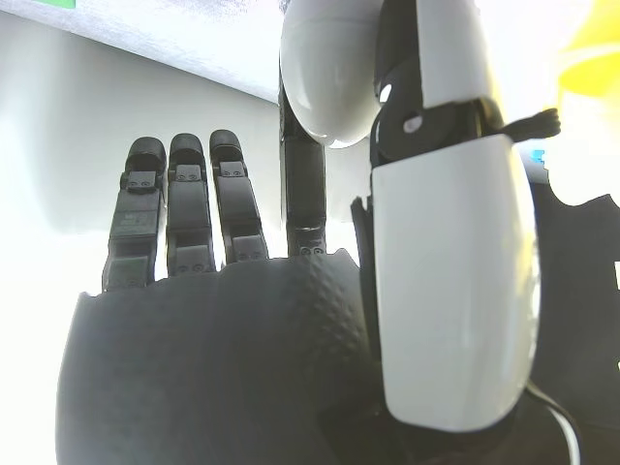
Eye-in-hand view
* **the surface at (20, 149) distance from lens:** 0.225 m
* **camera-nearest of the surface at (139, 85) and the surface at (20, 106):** the surface at (20, 106)
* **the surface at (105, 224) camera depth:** 0.268 m
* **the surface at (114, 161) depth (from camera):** 0.265 m
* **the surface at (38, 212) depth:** 0.240 m
